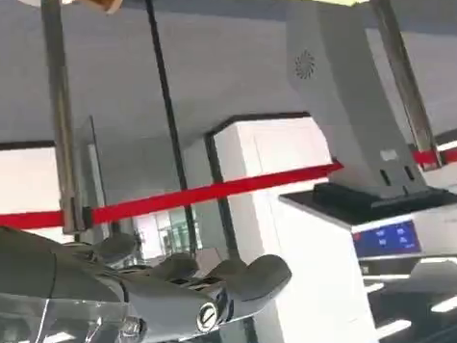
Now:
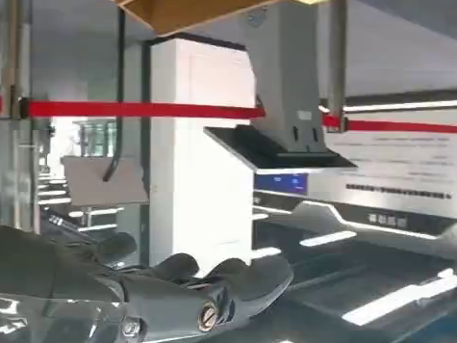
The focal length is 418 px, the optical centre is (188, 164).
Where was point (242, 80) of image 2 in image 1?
[313, 144]
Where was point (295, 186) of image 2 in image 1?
[405, 245]
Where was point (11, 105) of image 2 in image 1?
[73, 215]
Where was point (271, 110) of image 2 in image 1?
[349, 159]
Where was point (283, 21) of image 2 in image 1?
[336, 67]
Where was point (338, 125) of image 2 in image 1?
[434, 160]
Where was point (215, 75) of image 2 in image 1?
[284, 147]
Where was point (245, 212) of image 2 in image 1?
[356, 285]
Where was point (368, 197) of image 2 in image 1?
out of view
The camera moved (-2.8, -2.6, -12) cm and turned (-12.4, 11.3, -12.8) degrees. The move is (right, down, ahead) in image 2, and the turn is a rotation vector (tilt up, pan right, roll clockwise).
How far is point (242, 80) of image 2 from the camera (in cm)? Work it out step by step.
Same point in image 1: (313, 144)
Lens distortion: small
Without the rotation = (313, 144) rotated by (12.4, -11.3, 12.8) degrees = (241, 73)
Disparity in y = 73 − 80 = -7 px, too small to triangulate
Estimated depth ≈ 383.1 cm
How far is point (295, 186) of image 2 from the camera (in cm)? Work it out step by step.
Same point in image 1: (405, 245)
Lens distortion: small
Without the rotation = (405, 245) rotated by (12.4, -11.3, 12.8) degrees = (294, 184)
Disparity in y = 184 − 186 = -2 px, too small to triangulate
Estimated depth ≈ 785.9 cm
